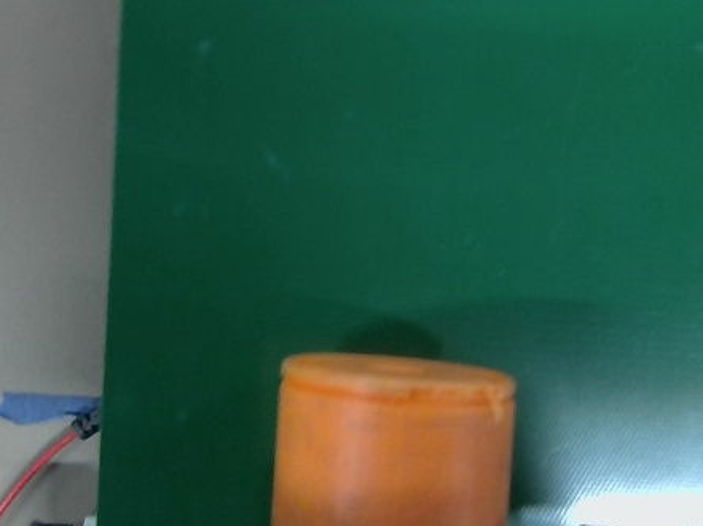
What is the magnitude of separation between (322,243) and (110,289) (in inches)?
1.82

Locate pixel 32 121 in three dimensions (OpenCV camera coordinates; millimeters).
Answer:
(-99, -44, 228)

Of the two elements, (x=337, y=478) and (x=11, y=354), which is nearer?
(x=337, y=478)

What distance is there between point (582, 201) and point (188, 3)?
94 mm

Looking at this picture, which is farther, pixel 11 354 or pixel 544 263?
pixel 11 354

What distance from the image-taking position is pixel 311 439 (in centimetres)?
12.7

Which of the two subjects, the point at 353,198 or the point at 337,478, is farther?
the point at 353,198

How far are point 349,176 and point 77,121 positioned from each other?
0.370 ft

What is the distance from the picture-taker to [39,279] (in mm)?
227

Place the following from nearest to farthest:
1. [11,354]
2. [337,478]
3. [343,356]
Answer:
[337,478], [343,356], [11,354]

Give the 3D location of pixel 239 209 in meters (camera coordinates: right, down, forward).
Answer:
(-0.024, -0.011, 0.158)

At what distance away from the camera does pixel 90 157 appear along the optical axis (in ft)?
0.752

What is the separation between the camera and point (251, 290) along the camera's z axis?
158 mm

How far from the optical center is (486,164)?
16.2cm

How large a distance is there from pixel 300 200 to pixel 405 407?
0.056 metres

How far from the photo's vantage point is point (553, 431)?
0.163 metres

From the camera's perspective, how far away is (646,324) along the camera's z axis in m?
0.165

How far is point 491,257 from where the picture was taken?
162 millimetres

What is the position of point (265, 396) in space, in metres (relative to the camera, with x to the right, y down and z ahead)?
(-0.019, 0.029, 0.158)

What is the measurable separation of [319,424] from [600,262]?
0.076m

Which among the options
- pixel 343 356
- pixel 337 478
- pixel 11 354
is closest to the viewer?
pixel 337 478

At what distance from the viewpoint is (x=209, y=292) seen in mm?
157
